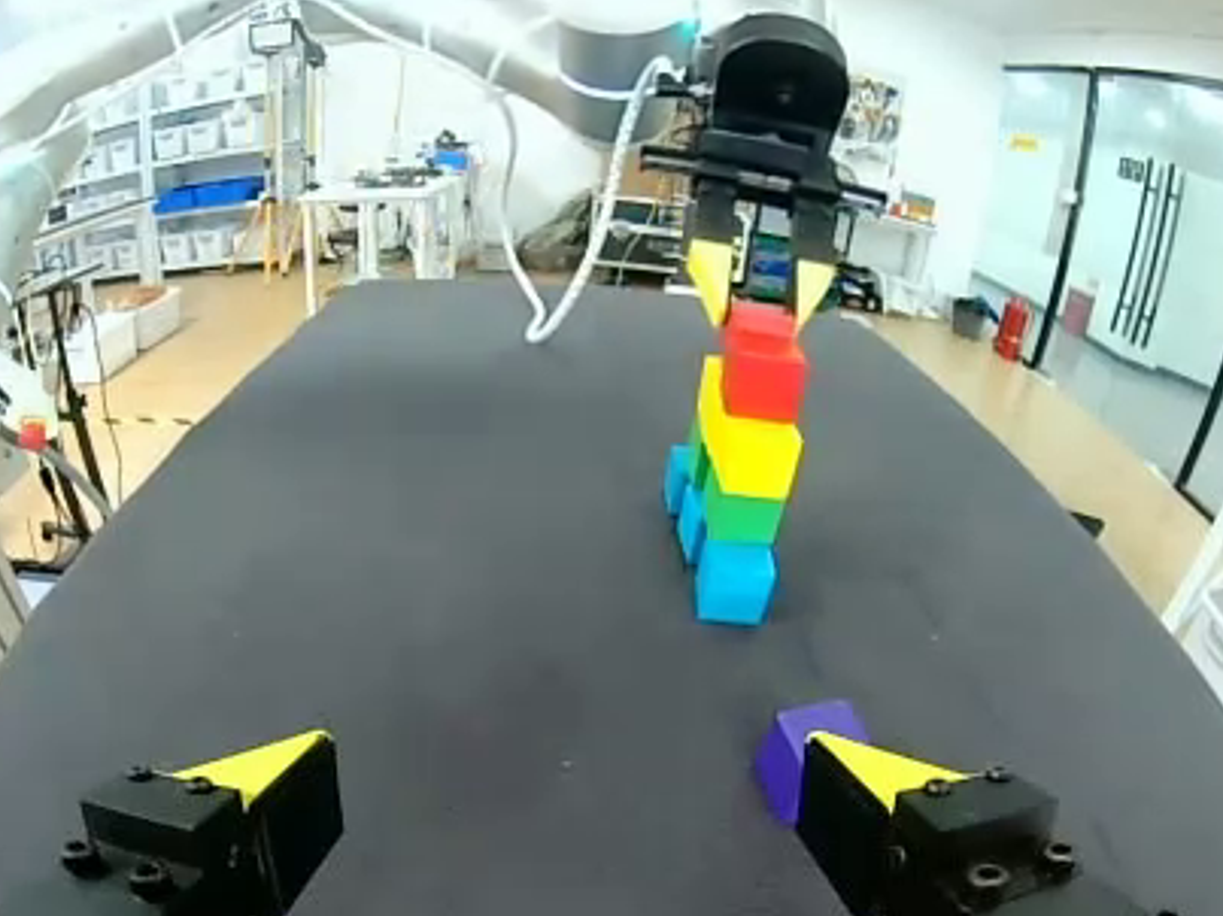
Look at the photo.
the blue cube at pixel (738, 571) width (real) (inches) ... 1.4
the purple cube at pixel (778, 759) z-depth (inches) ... 8.1
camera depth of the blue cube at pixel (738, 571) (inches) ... 10.9
